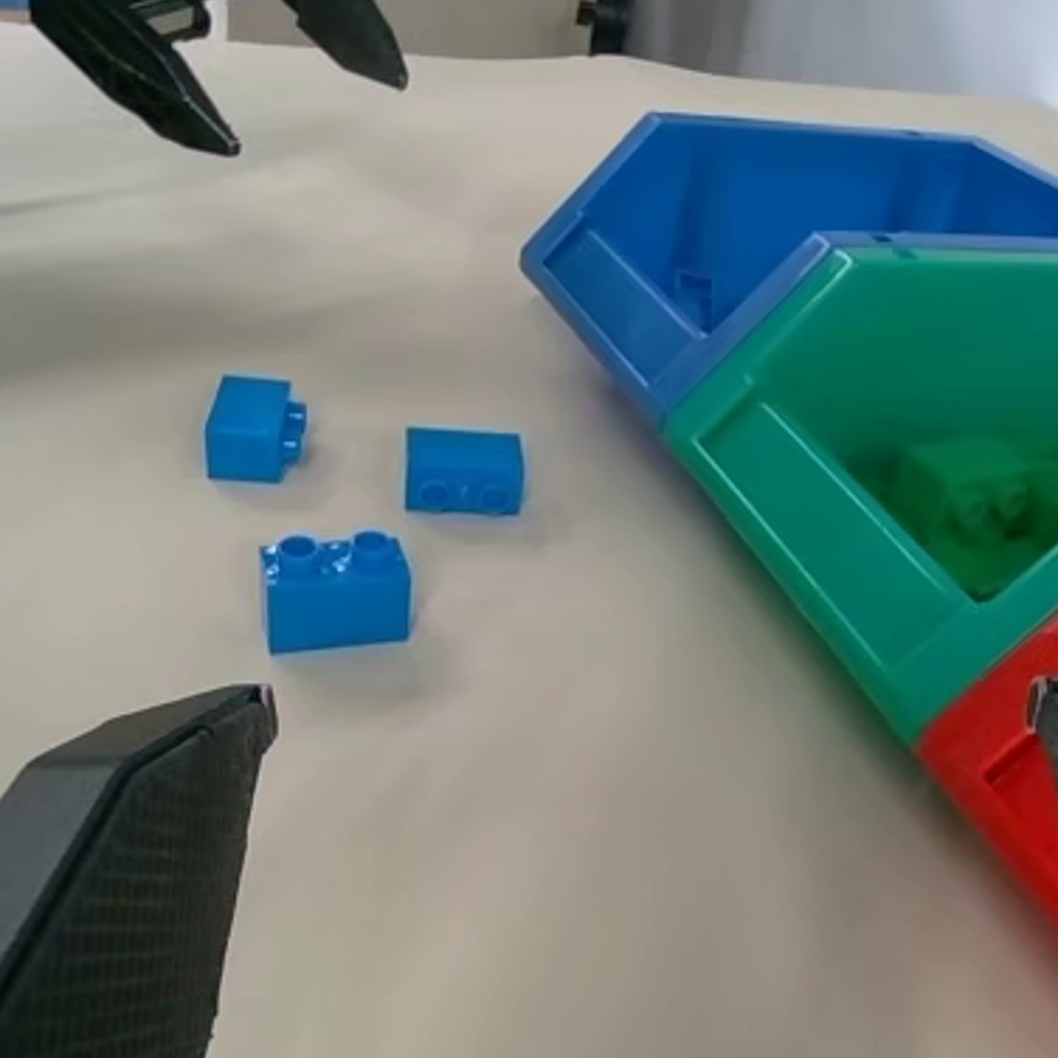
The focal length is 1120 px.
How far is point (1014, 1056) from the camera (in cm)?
19.0
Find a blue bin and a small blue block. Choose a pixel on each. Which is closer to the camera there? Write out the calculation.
Blue bin: at (687, 240), depth ≈ 38.4 cm
Small blue block: at (462, 468), depth ≈ 29.2 cm
Depths: 29.2 < 38.4
Closer to the camera: small blue block
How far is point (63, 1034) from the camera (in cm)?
6.2
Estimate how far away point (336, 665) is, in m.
0.244
